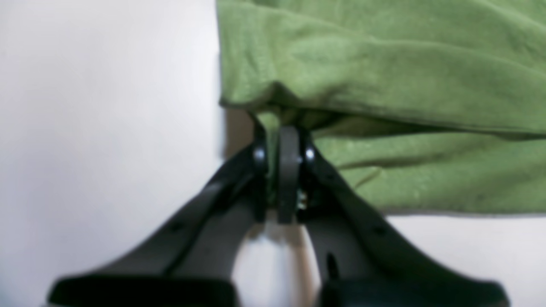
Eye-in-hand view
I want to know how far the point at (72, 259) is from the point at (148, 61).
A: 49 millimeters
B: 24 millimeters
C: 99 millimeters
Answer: C
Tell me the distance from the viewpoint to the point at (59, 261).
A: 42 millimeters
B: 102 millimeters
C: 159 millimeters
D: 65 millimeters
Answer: B
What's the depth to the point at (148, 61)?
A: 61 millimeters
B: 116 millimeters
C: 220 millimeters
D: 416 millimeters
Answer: B
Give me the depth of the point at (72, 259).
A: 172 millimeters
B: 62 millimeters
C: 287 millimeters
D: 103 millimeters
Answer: D
